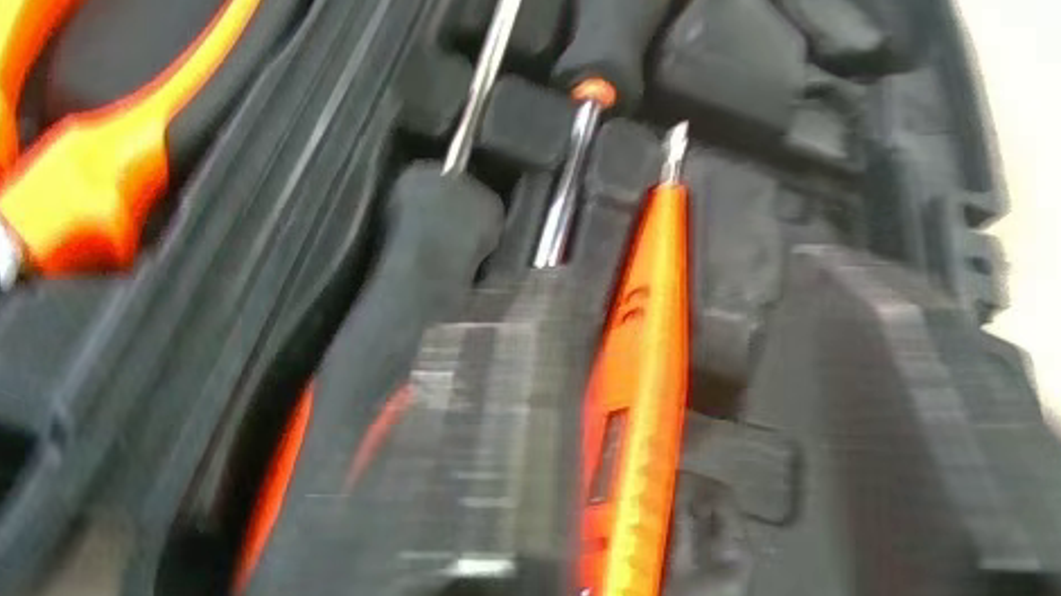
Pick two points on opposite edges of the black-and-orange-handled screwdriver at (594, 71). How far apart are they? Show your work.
Actual size ≈ 2.0 cm
Opposite edges: (558, 60), (642, 87)
Apparent size = sqrt((642 - 558)^2 + (87 - 60)^2) = 88 px
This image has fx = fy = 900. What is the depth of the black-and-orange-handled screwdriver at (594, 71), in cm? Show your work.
Distance = focal length * actual size / apparent size = 900 * 2.0 / 88 = 20.5 cm
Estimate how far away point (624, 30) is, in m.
0.204
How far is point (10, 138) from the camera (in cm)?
14.4
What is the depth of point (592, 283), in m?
0.169
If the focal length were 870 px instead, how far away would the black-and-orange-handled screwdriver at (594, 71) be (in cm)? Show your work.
Distance = focal length * actual size / apparent size = 870 * 2.0 / 88 = 19.8 cm
